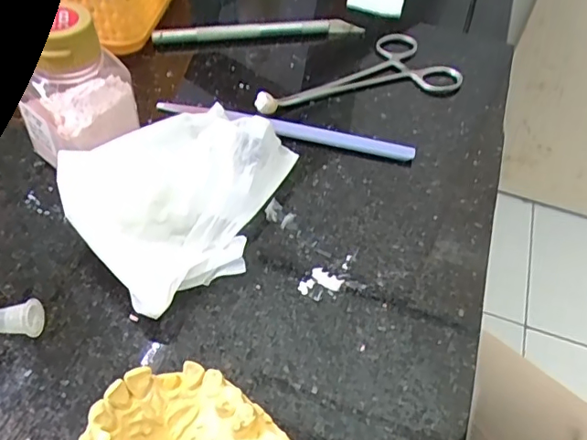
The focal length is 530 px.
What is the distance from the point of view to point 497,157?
0.287m

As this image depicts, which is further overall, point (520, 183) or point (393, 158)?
point (520, 183)

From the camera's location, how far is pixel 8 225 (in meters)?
0.229

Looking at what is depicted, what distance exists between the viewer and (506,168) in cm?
130.9

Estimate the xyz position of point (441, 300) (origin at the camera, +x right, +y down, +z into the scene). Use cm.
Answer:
(6.2, 3.4, 22.2)

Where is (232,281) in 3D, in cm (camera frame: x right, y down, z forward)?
(-2.5, 2.6, 21.9)

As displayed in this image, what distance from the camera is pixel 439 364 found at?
20.3 cm

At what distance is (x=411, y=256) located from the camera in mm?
236

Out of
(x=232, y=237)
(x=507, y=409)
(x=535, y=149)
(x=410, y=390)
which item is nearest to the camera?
(x=410, y=390)

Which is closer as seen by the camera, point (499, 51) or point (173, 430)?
point (173, 430)

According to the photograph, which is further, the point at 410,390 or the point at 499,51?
the point at 499,51

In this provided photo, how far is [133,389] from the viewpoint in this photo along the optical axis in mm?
165

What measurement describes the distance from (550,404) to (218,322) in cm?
37.5

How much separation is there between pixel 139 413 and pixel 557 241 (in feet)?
4.755

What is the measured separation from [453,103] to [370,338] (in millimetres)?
170

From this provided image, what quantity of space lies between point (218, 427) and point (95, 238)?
0.088 metres

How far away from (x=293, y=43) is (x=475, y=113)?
0.124m

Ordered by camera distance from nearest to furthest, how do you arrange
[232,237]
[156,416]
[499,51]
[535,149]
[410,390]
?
1. [156,416]
2. [410,390]
3. [232,237]
4. [499,51]
5. [535,149]

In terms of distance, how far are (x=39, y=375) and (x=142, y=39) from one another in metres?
0.213

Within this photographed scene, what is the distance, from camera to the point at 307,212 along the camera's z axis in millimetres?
249

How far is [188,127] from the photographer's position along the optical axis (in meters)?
0.245

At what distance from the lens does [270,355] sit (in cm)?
20.0

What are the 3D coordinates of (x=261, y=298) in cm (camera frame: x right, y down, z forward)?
(-1.3, 3.2, 21.6)
